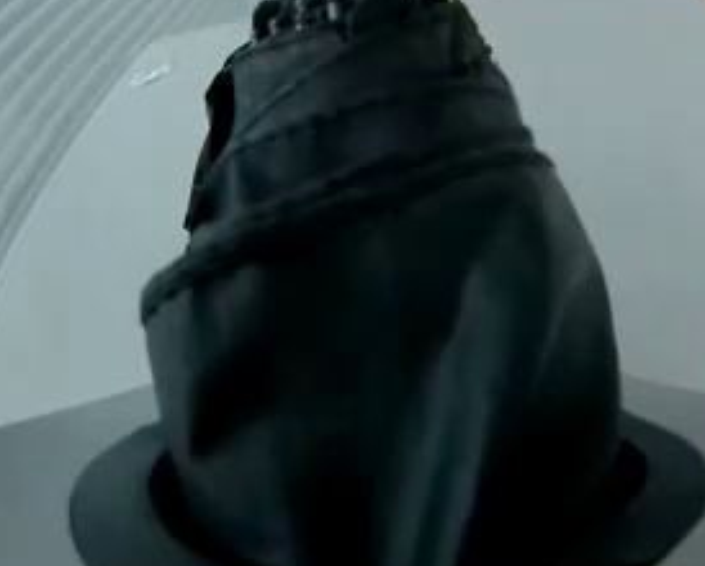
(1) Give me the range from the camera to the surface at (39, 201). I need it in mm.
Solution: It's about 337 millimeters away.
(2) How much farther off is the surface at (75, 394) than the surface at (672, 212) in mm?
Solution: Just about 56 millimeters.
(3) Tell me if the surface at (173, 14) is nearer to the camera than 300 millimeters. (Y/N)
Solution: N.
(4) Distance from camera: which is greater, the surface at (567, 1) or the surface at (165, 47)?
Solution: It's the surface at (165, 47).
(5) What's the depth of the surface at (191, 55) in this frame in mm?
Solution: The camera is 387 millimeters from the surface at (191, 55).
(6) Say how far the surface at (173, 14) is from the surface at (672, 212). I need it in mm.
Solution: The distance is about 666 millimeters.
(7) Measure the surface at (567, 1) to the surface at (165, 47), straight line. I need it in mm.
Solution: I get 476 millimeters.
